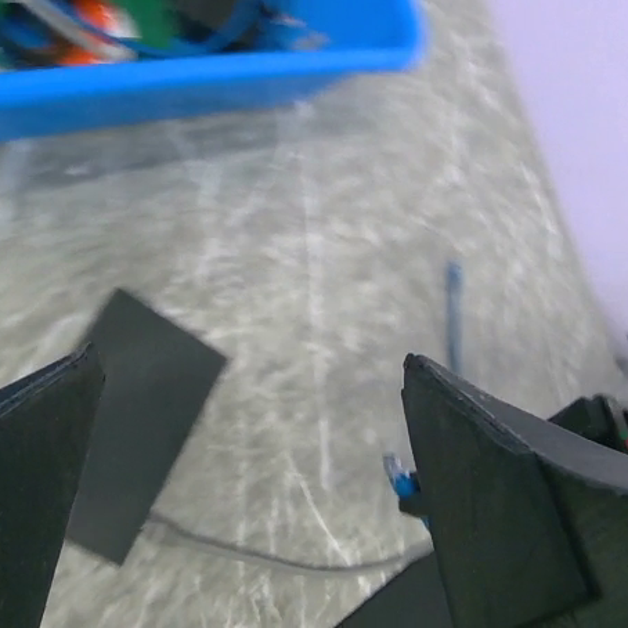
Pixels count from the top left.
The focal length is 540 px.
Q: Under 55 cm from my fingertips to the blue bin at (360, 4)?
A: yes
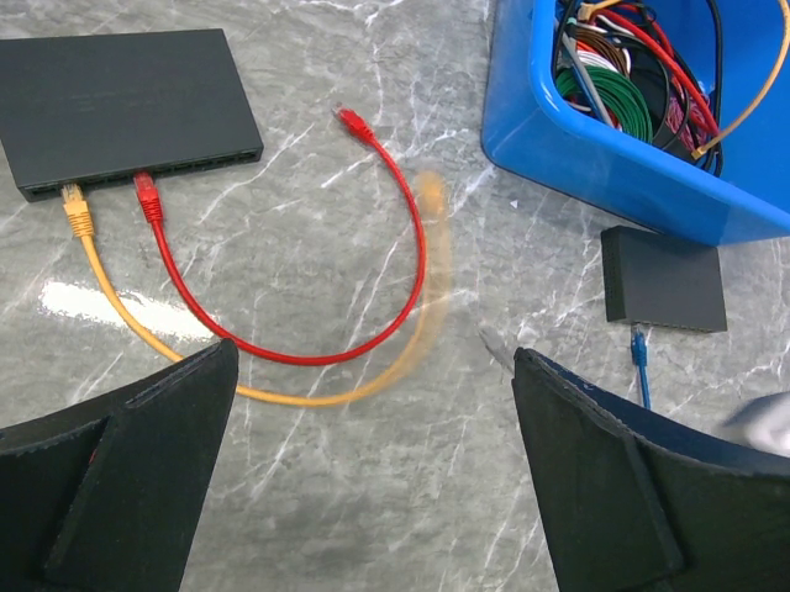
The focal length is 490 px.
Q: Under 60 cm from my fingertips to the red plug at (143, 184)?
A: yes
